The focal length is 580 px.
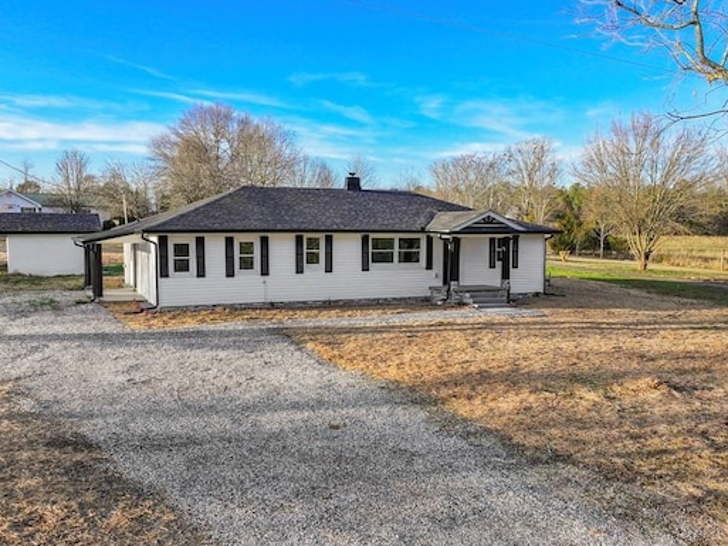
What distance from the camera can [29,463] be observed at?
554 cm

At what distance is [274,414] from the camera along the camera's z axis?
7.40 metres

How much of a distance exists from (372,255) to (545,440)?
12.2 meters

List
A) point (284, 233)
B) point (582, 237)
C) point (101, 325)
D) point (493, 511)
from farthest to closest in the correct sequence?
point (582, 237) > point (284, 233) > point (101, 325) > point (493, 511)

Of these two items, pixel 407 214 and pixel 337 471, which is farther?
pixel 407 214

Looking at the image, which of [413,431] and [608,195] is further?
[608,195]

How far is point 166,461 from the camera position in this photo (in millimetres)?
5750

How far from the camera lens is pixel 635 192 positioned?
109ft

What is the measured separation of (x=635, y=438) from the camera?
21.8 feet

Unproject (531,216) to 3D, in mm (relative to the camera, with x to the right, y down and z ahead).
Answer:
(14415, -4857, 50725)

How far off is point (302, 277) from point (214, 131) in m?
33.5

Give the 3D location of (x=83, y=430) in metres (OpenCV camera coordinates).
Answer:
(-3.30, 1.85, 6.60)

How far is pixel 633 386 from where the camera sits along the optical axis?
8.79 metres

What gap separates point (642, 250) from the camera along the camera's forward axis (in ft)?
109

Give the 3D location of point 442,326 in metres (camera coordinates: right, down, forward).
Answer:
(1.92, 1.34, 14.33)

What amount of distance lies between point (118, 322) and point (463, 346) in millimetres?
8429

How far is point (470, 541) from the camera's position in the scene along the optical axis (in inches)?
169

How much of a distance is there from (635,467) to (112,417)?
6031 mm

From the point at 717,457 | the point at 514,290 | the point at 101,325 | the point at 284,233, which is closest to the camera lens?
the point at 717,457

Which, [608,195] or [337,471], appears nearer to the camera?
[337,471]

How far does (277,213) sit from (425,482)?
13.5 metres

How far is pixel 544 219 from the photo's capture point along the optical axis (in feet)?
167

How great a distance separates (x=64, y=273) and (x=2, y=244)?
68.2 feet
